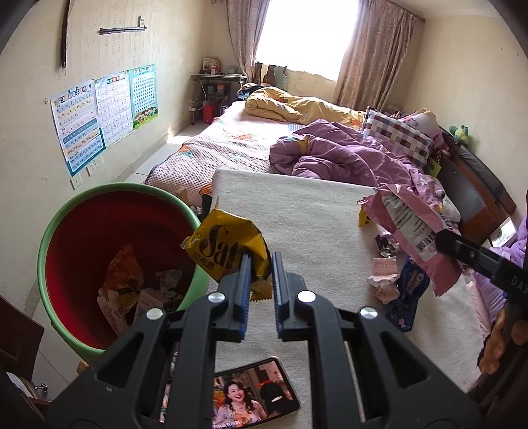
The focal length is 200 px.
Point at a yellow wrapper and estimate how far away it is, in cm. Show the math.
Pixel: (217, 246)
Opposite edges: (216, 281), (260, 232)
Span in pixels = sqrt((260 - 216)^2 + (281 - 232)^2) = 66 px
Physical span: about 4.0 cm
Depth = focal length * physical span / span in pixels = 200 * 4.0 / 66 = 12.1 cm
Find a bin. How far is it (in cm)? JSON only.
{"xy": [107, 218], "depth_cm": 25.3}
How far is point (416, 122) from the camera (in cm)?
131.9
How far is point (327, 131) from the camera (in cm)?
122.5
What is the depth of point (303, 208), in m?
0.36
